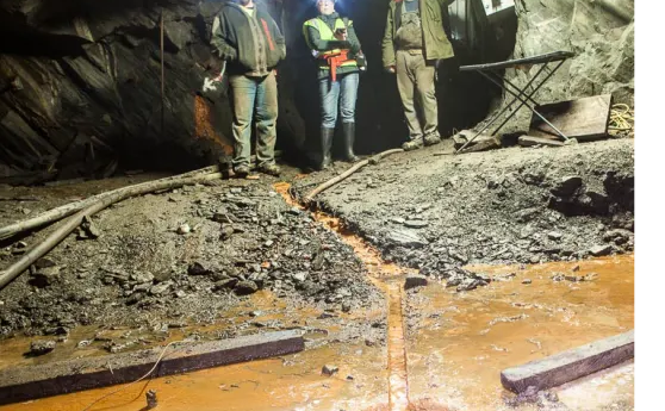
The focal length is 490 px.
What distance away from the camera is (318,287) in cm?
419

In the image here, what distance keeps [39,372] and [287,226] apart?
9.65ft

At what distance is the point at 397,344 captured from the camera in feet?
10.1

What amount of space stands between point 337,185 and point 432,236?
6.18ft

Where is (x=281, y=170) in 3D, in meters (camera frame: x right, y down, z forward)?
(-0.84, -0.57, 8.19)

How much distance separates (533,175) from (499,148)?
5.09ft

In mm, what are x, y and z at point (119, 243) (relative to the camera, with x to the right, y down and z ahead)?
(-2103, 375, 4709)

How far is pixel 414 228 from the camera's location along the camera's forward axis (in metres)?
5.05

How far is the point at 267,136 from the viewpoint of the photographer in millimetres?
7551

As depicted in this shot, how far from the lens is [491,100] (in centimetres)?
841

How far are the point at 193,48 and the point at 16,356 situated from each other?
7.52 meters

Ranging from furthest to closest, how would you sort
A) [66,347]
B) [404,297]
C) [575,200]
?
[575,200]
[404,297]
[66,347]

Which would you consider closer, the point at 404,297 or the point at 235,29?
the point at 404,297

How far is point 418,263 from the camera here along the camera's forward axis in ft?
15.0

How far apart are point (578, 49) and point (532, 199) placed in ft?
10.9

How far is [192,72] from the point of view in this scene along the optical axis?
936 centimetres

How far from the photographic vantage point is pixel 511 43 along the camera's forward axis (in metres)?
7.99

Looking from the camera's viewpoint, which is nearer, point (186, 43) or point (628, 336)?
point (628, 336)

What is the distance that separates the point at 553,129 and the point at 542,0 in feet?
8.56

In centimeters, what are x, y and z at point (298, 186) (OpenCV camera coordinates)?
(-47, -26, 675)

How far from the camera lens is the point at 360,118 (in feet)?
36.3

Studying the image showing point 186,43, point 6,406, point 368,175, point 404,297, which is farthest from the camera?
point 186,43

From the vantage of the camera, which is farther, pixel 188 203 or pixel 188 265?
pixel 188 203
